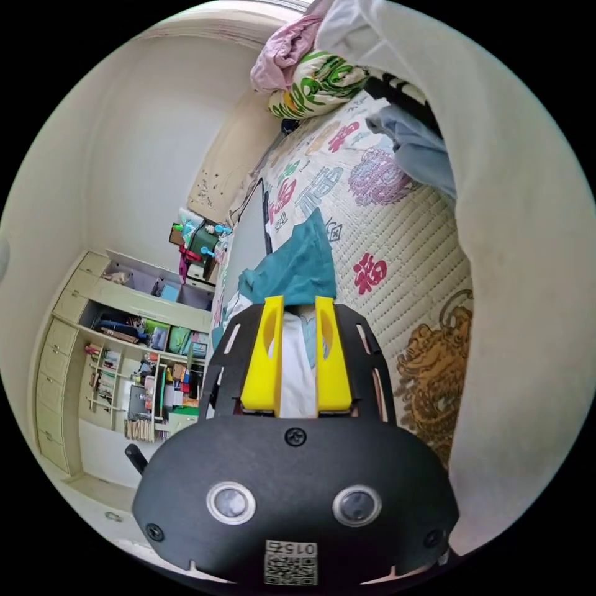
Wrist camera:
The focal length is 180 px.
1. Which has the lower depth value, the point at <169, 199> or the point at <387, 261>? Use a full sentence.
Comparing how far the point at <169, 199> and the point at <387, 261> are from the camera, the nearer is the point at <387, 261>.
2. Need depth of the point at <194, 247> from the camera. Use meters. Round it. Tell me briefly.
The depth at the point at <194, 247> is 3.4 m.
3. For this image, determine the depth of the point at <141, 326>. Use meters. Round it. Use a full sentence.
The estimated depth of the point at <141, 326> from the camera is 3.6 m.
